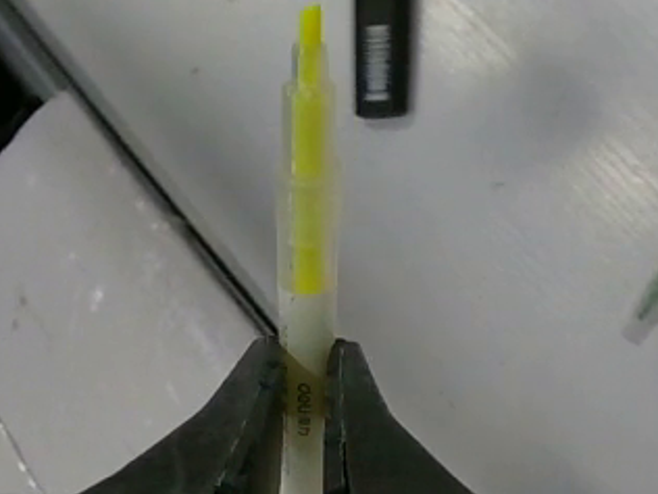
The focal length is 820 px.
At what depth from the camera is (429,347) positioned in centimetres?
34.2

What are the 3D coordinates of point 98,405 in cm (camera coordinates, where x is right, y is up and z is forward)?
(-11.3, -7.8, 40.1)

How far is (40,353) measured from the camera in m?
0.418

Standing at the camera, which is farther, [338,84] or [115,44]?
[115,44]

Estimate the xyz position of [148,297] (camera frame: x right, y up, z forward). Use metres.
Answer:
(-0.086, -0.024, 0.393)

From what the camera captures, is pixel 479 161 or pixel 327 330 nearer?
pixel 327 330

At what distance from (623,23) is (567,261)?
0.318 ft

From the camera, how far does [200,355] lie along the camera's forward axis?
1.243 ft

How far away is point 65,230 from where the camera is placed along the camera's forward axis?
41.6 cm

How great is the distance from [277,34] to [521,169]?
0.134 m

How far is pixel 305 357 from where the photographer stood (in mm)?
136

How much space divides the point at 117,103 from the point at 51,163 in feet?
0.153

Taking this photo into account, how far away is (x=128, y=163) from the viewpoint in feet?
1.339

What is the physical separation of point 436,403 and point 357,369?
0.224 meters

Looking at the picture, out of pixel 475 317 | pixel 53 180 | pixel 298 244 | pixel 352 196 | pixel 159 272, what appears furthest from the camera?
pixel 53 180

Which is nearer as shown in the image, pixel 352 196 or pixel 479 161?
pixel 479 161

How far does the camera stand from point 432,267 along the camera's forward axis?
34.5cm

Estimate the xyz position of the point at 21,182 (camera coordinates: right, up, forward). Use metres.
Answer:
(-0.161, 0.034, 0.430)

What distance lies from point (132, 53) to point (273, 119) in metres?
0.092

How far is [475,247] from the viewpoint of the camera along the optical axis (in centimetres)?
33.8

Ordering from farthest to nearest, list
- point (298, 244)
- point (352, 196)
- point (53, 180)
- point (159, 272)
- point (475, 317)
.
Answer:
1. point (53, 180)
2. point (159, 272)
3. point (352, 196)
4. point (475, 317)
5. point (298, 244)

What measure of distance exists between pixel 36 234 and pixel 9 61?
9.8 centimetres

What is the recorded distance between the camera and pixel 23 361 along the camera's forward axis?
1.388 feet
